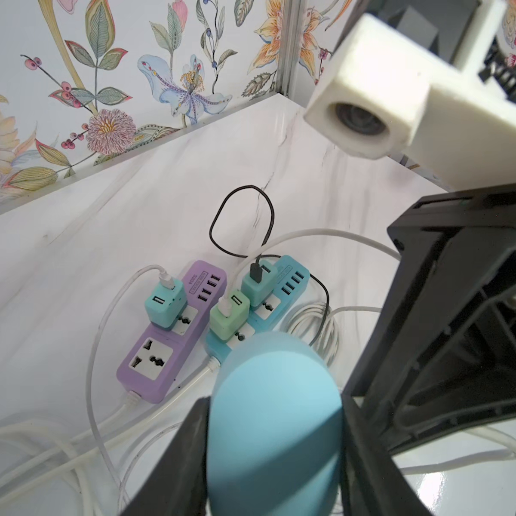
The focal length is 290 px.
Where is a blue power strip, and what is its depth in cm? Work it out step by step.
Location: (265, 316)
Edge pixels: (214, 356), (303, 265)
Size in pixels = √((303 − 214)² + (356 − 265)²) = 127 px
Actual size ≈ 15.9 cm
Depth = focal length × actual size ÷ size in pixels = 290 × 15.9 ÷ 127 = 36.3 cm
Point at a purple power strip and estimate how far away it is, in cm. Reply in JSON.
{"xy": [148, 370], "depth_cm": 30.0}
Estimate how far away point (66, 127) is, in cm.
47.1
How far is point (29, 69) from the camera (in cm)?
39.8
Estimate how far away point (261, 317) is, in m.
0.349
